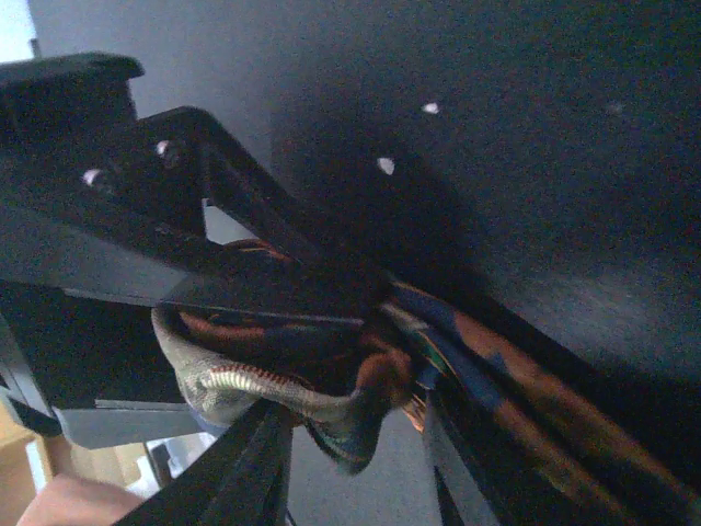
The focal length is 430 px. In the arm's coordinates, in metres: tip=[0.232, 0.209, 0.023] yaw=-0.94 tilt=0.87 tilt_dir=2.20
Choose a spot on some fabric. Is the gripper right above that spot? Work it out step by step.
Fabric: at (340, 377)
Where the gripper would land: (358, 413)
Error right in the picture ≈ -0.002 m
Error up in the picture ≈ 0.010 m
Picture right, in the arm's axes = (cos(yaw), sin(yaw)) = (cos(-0.94), sin(-0.94)) = (0.590, -0.808)
Picture up, in the arm's axes = (-sin(yaw), cos(yaw)) = (0.808, 0.590)
Move = error right × picture right + error up × picture up = -0.002 × (0.590, -0.808) + 0.010 × (0.808, 0.590) = (0.007, 0.008) m
Target = tip + move = (0.232, 0.209) + (0.007, 0.008) = (0.239, 0.217) m
Distance to move = √(0.007² + 0.008²) = 0.011 m
Lined up (within 0.02 m)? 0.011 < 0.02, so yes
